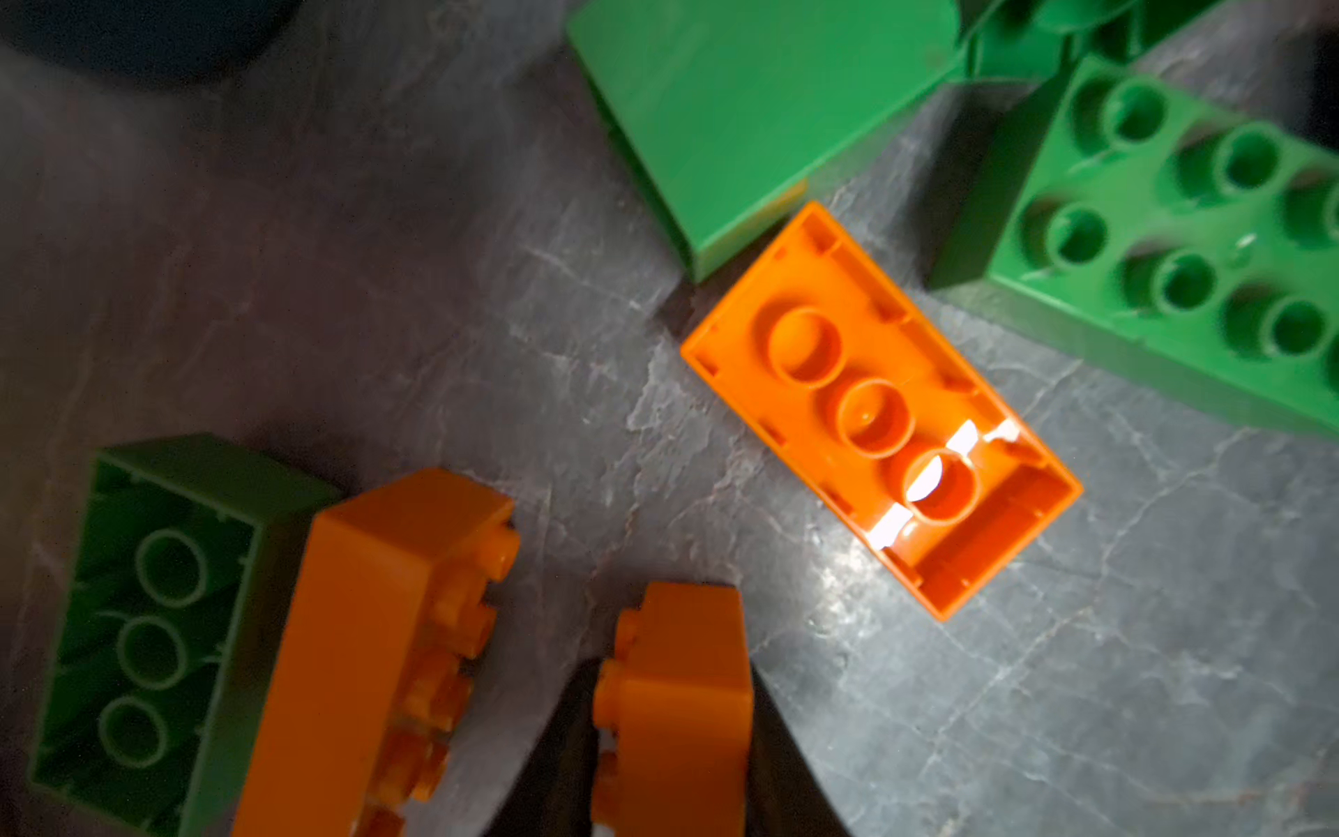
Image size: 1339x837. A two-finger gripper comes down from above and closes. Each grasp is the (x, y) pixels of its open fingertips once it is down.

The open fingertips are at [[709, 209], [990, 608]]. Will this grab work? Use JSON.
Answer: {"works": true}

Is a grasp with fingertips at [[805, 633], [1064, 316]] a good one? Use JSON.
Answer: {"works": false, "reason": "blocked"}

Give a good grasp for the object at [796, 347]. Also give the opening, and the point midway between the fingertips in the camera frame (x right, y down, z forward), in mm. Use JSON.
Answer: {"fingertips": [[729, 215], [975, 599]], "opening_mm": 84, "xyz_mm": [36, 0, 89]}

